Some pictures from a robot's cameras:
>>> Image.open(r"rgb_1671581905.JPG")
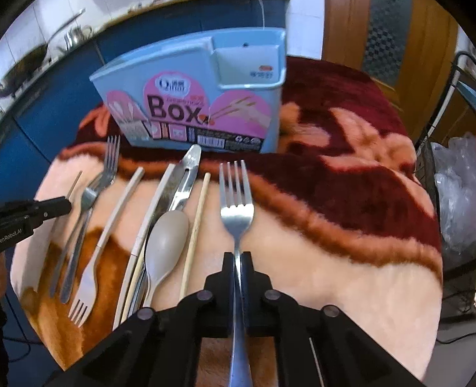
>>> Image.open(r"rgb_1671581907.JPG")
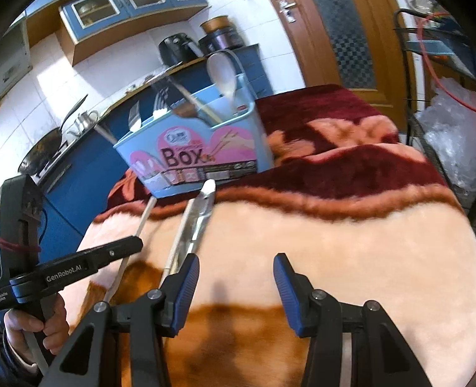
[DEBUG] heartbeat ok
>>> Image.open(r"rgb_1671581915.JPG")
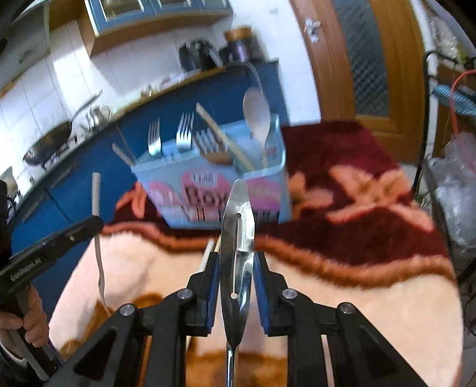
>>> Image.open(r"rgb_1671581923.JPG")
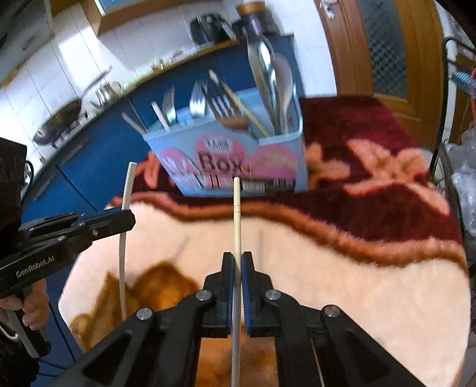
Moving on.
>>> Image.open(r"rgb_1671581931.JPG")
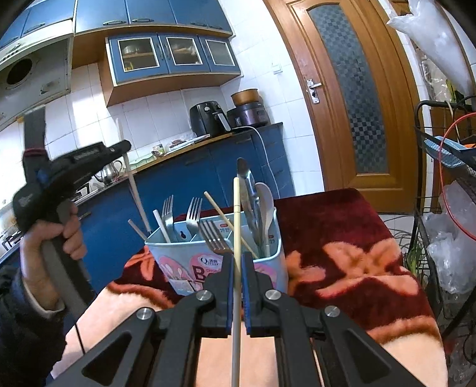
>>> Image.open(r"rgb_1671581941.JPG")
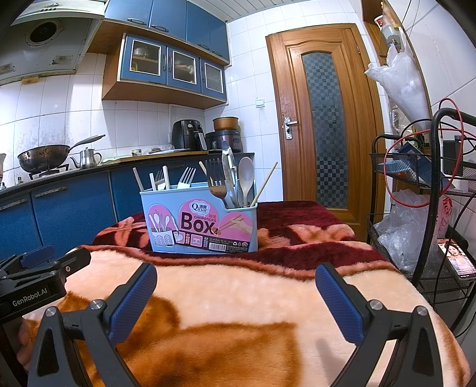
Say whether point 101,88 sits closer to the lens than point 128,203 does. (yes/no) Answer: no
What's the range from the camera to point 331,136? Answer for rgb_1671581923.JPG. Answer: 10.4 inches
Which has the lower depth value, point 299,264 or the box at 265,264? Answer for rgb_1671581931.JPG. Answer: the box at 265,264
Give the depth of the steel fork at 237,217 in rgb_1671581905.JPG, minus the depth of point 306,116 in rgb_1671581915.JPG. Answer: -50.3 inches
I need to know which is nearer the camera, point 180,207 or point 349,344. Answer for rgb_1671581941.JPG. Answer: point 349,344
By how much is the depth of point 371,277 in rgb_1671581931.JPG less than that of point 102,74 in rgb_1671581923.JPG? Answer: 15.6 inches
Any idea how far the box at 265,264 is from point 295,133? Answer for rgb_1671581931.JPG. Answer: 56.7 inches
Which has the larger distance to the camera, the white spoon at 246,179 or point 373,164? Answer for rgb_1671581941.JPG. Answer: point 373,164
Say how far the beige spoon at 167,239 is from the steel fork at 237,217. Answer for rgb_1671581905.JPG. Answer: 2.1 inches
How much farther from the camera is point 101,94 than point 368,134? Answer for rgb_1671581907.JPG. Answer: 27.6 inches
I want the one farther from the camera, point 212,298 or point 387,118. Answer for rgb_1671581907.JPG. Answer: point 387,118
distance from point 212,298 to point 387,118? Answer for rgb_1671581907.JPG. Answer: 12.3 inches
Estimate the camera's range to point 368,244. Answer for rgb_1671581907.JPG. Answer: 4.2 inches
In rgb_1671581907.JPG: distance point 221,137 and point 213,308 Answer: 6.3 inches
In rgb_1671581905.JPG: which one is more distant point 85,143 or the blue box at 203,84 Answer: point 85,143
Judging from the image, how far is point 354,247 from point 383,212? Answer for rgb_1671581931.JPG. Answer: 49.5 inches
